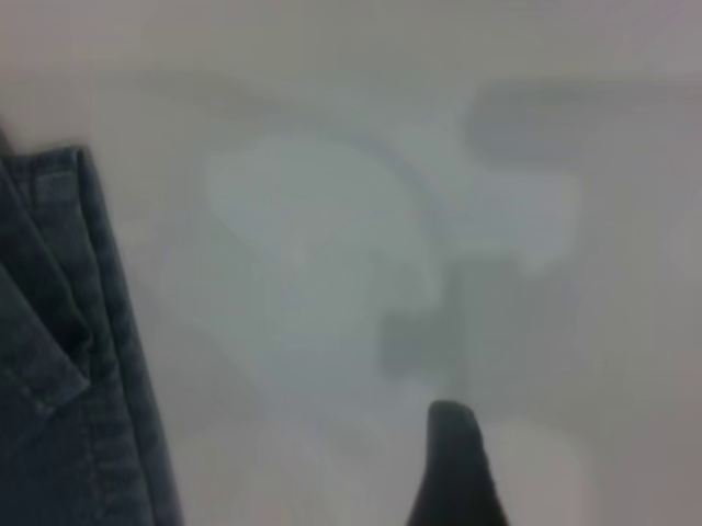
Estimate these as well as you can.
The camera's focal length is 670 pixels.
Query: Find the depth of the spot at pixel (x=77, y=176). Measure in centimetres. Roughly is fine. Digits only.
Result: 24
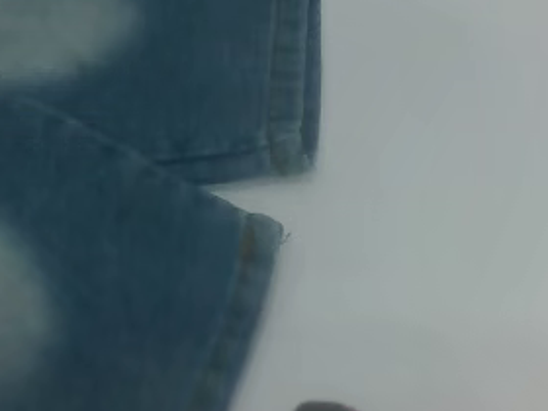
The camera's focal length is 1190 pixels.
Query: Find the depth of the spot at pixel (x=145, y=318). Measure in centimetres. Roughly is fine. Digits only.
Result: 48
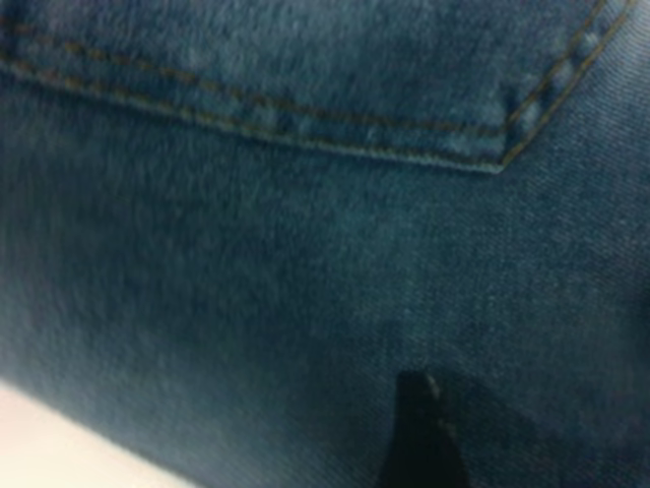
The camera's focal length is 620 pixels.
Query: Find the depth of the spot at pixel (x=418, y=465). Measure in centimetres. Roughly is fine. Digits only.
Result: 9
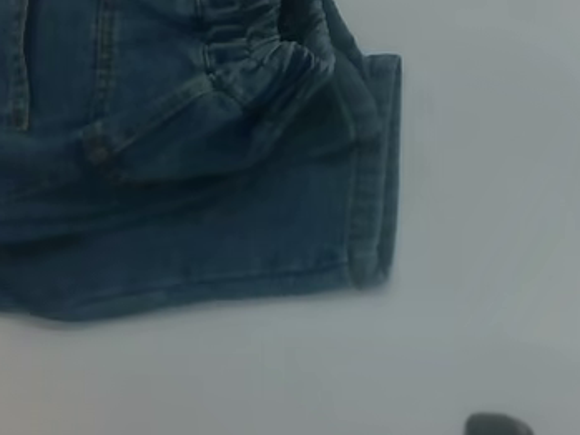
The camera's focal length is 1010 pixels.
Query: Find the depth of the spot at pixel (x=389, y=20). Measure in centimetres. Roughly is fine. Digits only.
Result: 63
